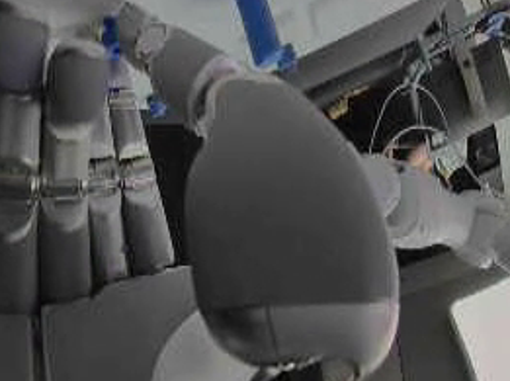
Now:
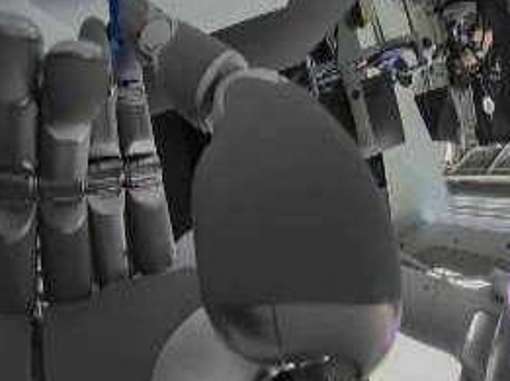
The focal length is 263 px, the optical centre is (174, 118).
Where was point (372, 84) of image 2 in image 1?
[481, 52]
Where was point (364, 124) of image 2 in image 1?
[477, 93]
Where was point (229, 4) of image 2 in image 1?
[391, 5]
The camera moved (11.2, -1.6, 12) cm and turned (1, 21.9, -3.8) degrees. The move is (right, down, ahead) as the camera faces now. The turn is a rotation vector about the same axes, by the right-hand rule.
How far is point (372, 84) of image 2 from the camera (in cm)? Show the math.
Same point in image 1: (481, 52)
Lens distortion: too large to triangulate
Depth by eye ~ 111.3 cm
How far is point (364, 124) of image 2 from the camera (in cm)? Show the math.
Same point in image 1: (477, 93)
Lens distortion: too large to triangulate
Depth by eye ~ 111.3 cm
